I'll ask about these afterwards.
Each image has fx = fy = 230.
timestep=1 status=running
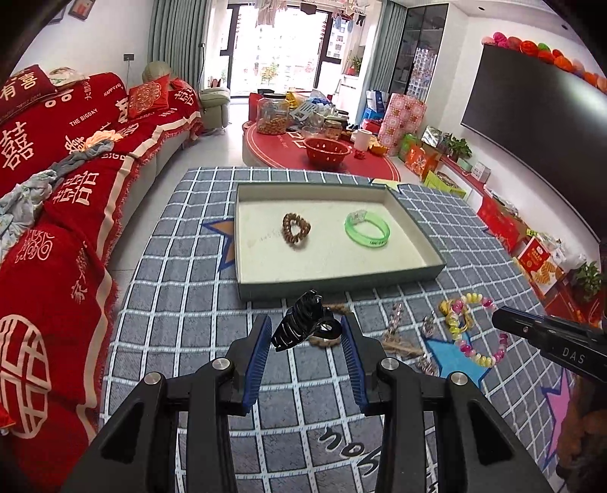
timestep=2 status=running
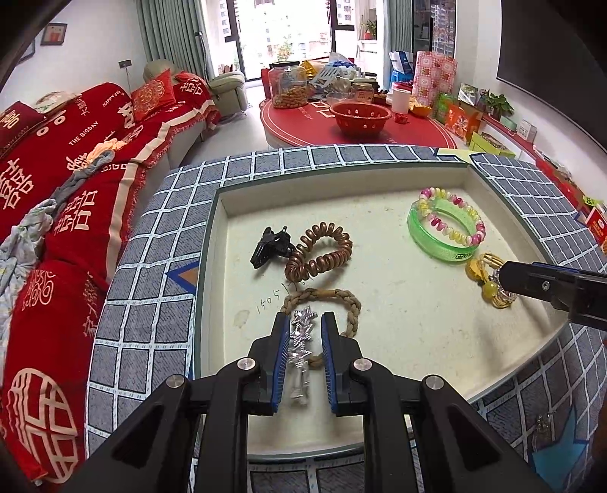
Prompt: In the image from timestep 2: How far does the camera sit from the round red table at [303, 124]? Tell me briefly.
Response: 68.1 cm.

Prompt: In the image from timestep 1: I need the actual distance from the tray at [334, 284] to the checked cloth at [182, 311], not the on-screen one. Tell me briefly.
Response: Roughly 17.6 cm.

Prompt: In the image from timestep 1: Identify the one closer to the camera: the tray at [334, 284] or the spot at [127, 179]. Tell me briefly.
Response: The tray at [334, 284] is in front.

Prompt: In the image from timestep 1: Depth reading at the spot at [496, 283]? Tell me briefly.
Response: About 34.6 cm from the camera.

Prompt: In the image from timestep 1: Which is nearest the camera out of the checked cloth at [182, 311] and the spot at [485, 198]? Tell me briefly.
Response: the checked cloth at [182, 311]

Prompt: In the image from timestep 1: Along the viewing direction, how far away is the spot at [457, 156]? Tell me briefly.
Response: Its depth is about 191.9 cm.

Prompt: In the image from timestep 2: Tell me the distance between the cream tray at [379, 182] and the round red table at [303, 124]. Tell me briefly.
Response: I'd say 59.3 cm.

